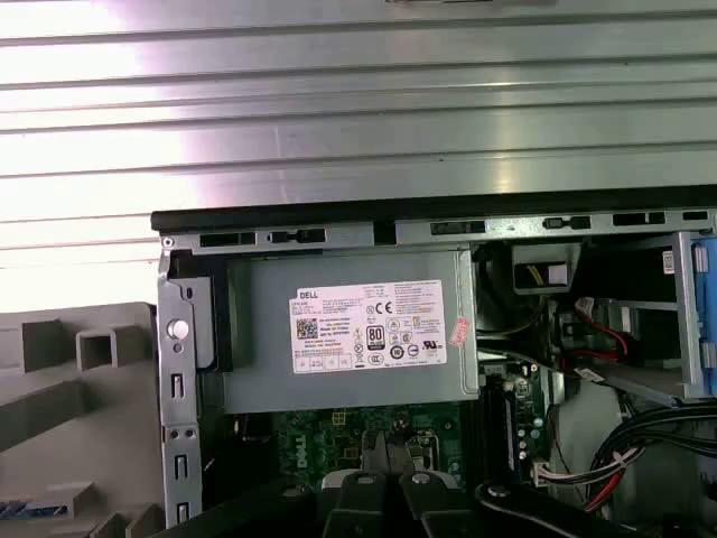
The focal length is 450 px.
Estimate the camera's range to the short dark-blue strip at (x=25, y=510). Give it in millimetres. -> 342 mm
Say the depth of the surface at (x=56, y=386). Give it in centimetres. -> 34.5 cm
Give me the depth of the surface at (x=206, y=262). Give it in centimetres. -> 21.3 cm
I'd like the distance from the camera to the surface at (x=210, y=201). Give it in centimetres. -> 37.9 cm
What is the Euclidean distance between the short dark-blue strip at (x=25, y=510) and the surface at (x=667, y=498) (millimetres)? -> 530 mm
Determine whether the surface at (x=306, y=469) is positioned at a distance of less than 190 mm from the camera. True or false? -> false
